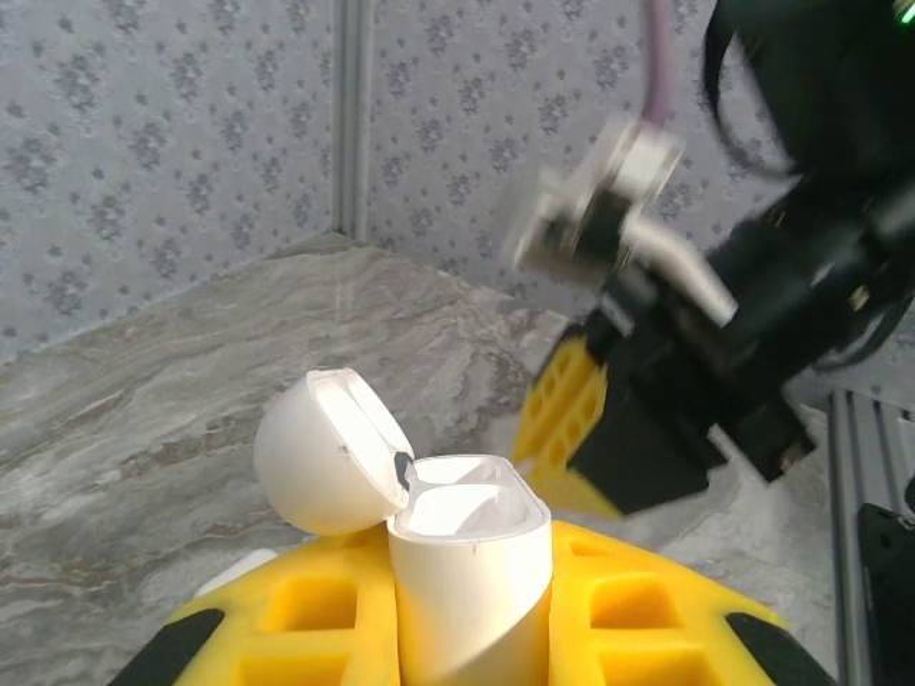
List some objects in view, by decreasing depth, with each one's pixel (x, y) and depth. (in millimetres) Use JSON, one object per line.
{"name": "white plastic object", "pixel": [258, 558], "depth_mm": 362}
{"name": "white plastic object", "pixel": [674, 256], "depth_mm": 180}
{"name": "white plastic object", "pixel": [330, 459], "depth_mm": 64}
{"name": "white plastic object", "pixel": [471, 550], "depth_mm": 63}

